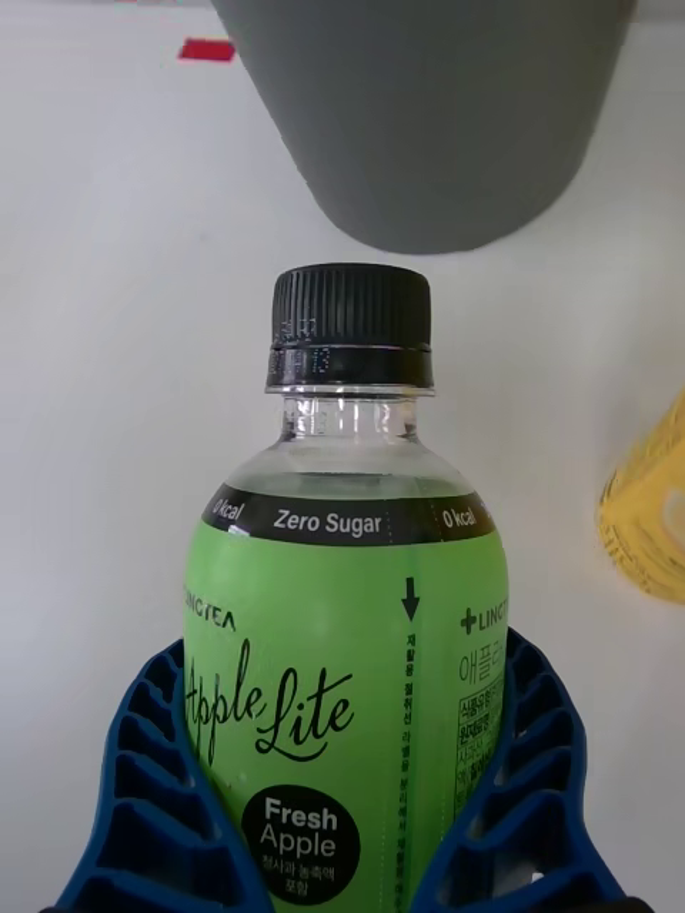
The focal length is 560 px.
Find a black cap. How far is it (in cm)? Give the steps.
Location: (328, 324)
Opposite edges: (349, 264), (349, 384)
Size in pixels = 384 − 264 = 120 px
Real size ≈ 2.3 cm
Distance = focal length × real size ÷ size in pixels = 560 × 2.3 ÷ 120 = 10.7 cm
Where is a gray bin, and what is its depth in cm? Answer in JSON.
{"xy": [391, 124], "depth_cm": 20.6}
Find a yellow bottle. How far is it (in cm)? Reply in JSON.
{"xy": [641, 515], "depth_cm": 17.0}
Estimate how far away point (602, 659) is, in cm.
21.7
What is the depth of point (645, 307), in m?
0.25
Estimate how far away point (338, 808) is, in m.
0.09
